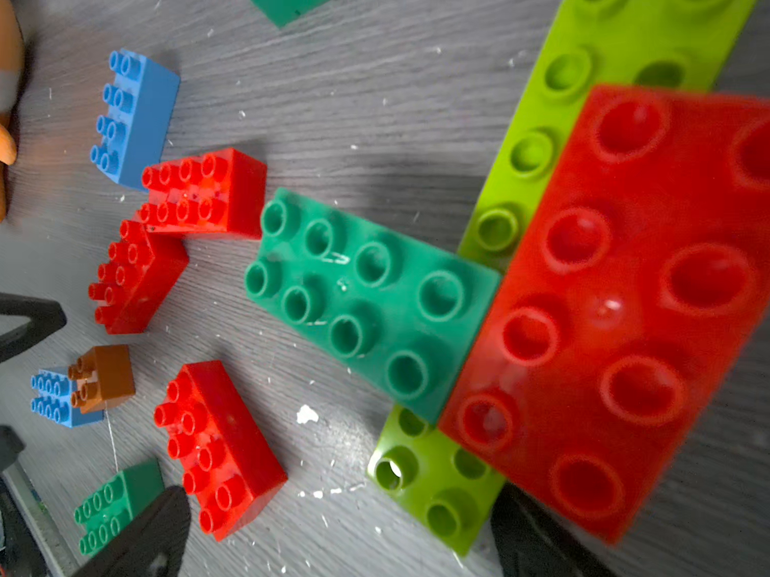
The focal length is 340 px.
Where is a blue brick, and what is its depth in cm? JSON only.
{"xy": [138, 96], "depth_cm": 18.2}
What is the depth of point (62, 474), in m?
0.292
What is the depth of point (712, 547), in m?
0.074
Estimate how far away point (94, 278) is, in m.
0.260
